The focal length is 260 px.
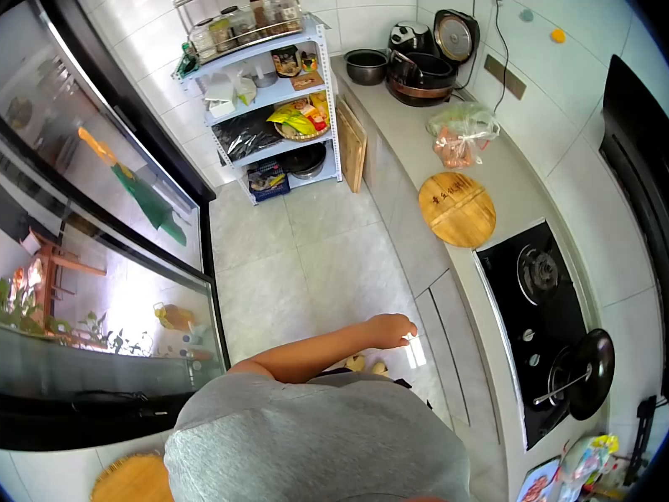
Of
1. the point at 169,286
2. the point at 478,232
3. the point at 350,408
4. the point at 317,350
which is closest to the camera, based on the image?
the point at 350,408

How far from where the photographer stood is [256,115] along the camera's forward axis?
4.424 ft

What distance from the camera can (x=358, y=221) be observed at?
5.539 feet

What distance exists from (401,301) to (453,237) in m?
0.792

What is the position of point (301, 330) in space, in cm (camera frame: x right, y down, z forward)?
(-19.7, 48.0, 149.0)

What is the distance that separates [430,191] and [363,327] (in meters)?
0.612

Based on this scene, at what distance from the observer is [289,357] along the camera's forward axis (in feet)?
1.349

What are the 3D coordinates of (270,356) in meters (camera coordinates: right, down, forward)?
(-0.108, 0.181, 0.403)

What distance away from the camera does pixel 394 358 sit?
138.6 cm

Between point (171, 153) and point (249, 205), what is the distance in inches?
28.44

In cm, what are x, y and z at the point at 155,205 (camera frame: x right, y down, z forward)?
(-109.0, -27.7, 127.7)

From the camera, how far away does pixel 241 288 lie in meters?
1.600

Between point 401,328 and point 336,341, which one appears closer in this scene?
point 336,341

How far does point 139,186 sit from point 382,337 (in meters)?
1.430

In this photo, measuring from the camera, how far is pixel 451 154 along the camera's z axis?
89.9cm

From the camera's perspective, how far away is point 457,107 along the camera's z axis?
37.53 inches

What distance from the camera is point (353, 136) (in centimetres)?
141.6

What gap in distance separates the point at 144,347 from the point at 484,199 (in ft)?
6.072

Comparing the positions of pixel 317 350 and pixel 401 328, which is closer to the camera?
pixel 317 350

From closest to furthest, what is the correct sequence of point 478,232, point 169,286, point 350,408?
point 350,408 < point 478,232 < point 169,286

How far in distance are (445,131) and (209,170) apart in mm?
1610

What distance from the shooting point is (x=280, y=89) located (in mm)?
1103

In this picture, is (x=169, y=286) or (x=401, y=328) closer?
(x=401, y=328)
